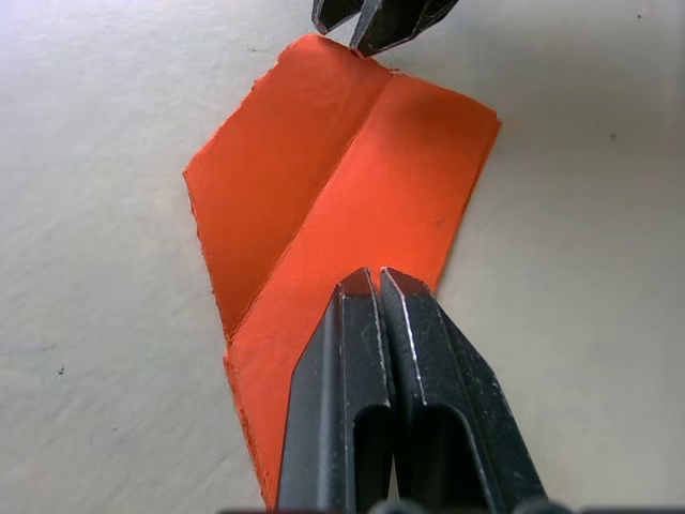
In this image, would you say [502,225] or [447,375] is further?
[502,225]

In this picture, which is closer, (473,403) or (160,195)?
(473,403)

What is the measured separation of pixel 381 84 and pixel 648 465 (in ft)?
0.413

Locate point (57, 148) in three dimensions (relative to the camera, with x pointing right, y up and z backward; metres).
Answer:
(-0.084, 0.031, -0.122)

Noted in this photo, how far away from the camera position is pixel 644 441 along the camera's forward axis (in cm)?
9.4

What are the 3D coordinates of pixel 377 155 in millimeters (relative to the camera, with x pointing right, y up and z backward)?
(10, 29, -126)

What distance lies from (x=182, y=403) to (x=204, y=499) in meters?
0.020

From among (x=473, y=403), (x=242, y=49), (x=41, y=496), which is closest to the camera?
(x=473, y=403)

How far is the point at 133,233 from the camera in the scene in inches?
4.32

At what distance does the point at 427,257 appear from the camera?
111 millimetres

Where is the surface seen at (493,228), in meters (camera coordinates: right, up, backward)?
(0.042, 0.007, -0.119)

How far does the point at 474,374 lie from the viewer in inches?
2.55

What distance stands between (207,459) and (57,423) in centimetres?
3.2

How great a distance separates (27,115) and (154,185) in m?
0.051

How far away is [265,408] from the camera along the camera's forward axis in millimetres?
88

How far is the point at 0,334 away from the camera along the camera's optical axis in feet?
0.311

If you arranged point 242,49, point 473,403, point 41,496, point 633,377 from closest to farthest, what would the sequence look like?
point 473,403
point 41,496
point 633,377
point 242,49

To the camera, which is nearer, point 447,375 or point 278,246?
point 447,375

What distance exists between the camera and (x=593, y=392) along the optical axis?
0.098 metres

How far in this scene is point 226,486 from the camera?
83 millimetres

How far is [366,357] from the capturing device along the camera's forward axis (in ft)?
0.213

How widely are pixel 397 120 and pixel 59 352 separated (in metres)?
0.110

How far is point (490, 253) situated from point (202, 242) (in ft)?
0.251
